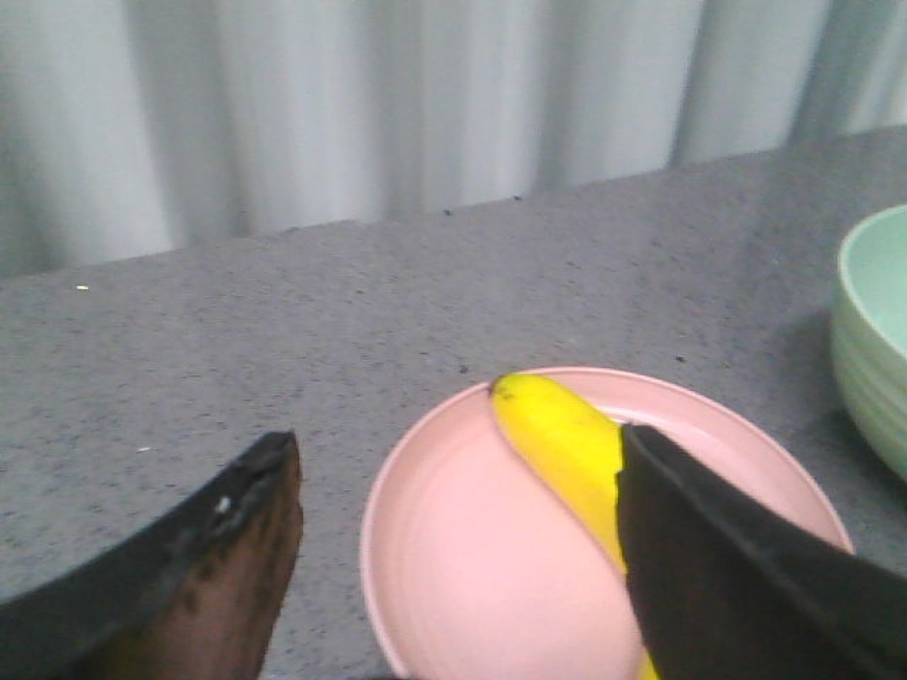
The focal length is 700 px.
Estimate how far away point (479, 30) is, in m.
0.51
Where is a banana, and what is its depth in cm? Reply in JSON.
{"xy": [559, 432], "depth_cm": 31.8}
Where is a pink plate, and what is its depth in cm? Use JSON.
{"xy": [486, 584], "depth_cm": 29.9}
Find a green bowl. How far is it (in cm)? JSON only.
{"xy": [876, 403], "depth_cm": 30.5}
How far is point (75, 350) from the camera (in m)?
0.43
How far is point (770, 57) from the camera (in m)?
0.59
